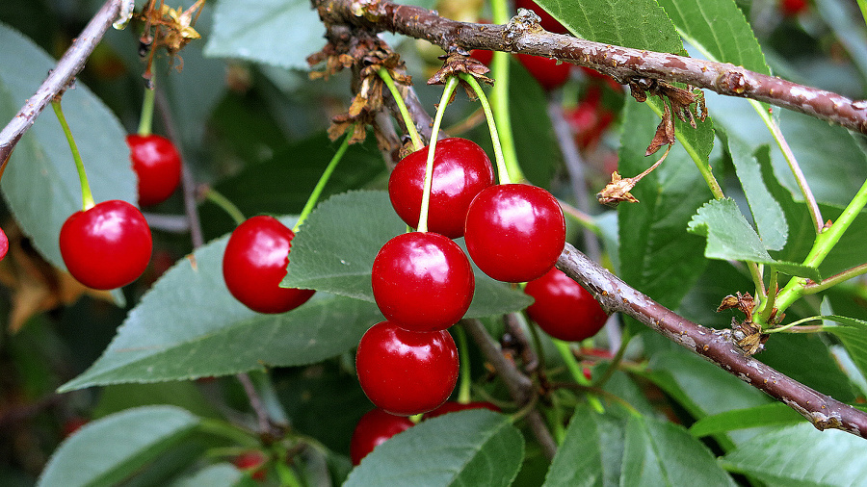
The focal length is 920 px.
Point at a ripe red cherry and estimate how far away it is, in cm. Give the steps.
Pixel: (407, 368)
Opposite edges: (355, 357), (457, 378)
Apparent span = sqrt((457 - 355)^2 + (378 - 357)^2) = 104 px
Physical span: about 2.0 cm
Depth = focal length * physical span / apparent span = 920 * 2.0 / 104 = 17.7 cm
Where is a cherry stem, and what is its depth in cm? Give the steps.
Pixel: (432, 151)
Opposite edges: (418, 230), (451, 76)
Apparent span = sqrt((451 - 418)^2 + (230 - 76)^2) = 157 px
Physical span: about 2.8 cm
Depth = focal length * physical span / apparent span = 920 * 2.8 / 157 = 16.4 cm
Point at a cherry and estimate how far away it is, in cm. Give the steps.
Pixel: (445, 184)
Opposite edges: (397, 213), (486, 154)
Apparent span = sqrt((486 - 397)^2 + (213 - 154)^2) = 107 px
Physical span: about 2.0 cm
Depth = focal length * physical span / apparent span = 920 * 2.0 / 107 = 17.2 cm
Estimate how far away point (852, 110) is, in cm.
13.2
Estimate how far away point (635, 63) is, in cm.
14.7
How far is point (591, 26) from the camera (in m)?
0.17
